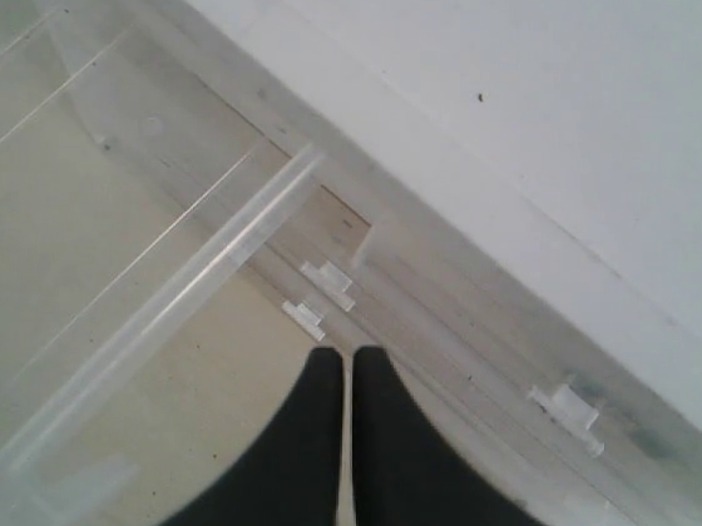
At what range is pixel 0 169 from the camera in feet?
1.235

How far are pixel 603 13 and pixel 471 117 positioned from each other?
0.186 feet

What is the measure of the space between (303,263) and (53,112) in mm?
215

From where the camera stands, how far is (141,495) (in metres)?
0.341

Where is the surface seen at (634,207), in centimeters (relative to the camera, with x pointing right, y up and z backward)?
(7.7, 1.5, -16.8)

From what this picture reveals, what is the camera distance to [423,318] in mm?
248

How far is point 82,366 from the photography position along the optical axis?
0.354m

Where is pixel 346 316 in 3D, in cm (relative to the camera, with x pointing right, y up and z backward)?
(-0.2, -2.6, -30.3)

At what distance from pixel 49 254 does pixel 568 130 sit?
12.18 inches

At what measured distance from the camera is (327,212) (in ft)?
0.771

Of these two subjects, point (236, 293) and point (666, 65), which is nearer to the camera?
point (666, 65)

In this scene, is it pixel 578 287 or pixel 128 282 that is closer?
pixel 578 287

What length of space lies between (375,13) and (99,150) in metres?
0.268

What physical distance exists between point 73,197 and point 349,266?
0.210 metres

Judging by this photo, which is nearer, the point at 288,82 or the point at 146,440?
the point at 288,82

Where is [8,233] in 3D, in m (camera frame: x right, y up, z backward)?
(-0.201, 0.018, -0.367)

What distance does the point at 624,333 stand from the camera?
0.512ft

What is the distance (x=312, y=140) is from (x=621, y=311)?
3.81 inches

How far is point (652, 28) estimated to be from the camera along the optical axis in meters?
0.184

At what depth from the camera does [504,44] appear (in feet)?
0.581

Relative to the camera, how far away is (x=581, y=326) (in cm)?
15.5
